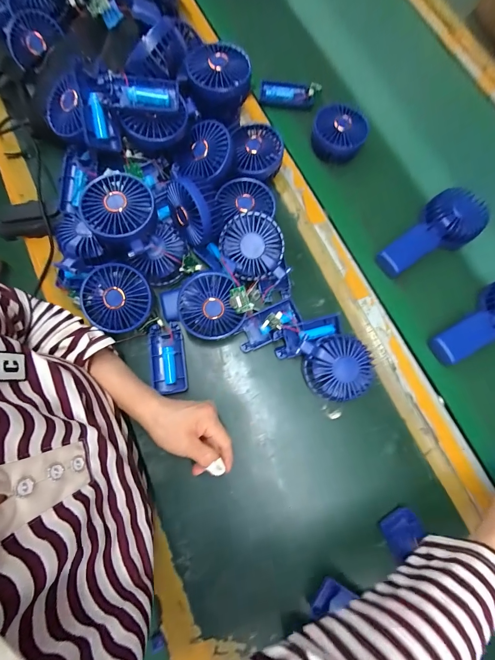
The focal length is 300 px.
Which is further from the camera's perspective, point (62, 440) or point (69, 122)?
point (69, 122)

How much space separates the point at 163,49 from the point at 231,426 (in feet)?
1.626

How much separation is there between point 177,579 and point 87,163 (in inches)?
22.14

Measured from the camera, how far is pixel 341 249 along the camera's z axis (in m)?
0.458

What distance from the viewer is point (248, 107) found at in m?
0.501

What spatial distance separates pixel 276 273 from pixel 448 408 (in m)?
0.302

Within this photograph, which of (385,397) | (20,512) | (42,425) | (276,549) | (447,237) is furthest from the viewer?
(447,237)

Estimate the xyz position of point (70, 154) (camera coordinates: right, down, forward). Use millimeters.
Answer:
(-256, -253, 430)

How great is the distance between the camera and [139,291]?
38.0 cm

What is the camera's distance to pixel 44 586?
17.8 centimetres

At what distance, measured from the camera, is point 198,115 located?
1.346ft

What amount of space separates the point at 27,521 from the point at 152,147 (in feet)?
1.387

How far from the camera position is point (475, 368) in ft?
1.365

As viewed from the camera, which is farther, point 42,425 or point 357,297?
point 357,297

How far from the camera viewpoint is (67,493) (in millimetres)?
228

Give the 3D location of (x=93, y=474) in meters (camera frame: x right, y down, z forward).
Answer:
(-0.133, 0.124, 0.256)

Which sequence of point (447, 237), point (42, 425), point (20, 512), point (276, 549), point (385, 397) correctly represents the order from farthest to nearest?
point (447, 237)
point (385, 397)
point (276, 549)
point (42, 425)
point (20, 512)

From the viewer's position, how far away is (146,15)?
0.455 meters

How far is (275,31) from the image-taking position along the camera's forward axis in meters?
0.700

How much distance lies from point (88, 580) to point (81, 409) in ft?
0.416

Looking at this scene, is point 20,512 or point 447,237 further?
point 447,237

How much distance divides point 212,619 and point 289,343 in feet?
1.097

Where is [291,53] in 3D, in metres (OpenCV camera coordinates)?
(0.108, -0.681, 0.733)
